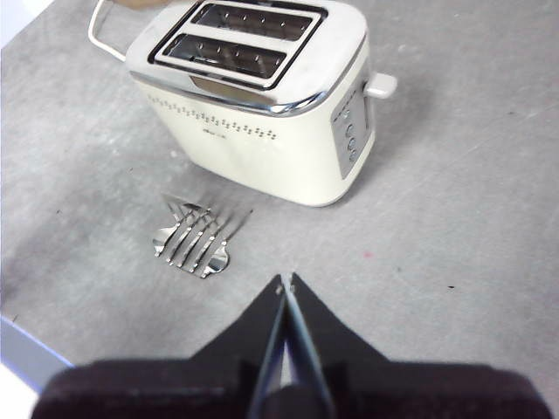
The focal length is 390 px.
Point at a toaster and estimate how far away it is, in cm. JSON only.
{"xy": [263, 122], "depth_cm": 35.2}
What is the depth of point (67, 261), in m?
0.530
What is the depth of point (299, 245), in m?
0.465
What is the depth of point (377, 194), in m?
0.476
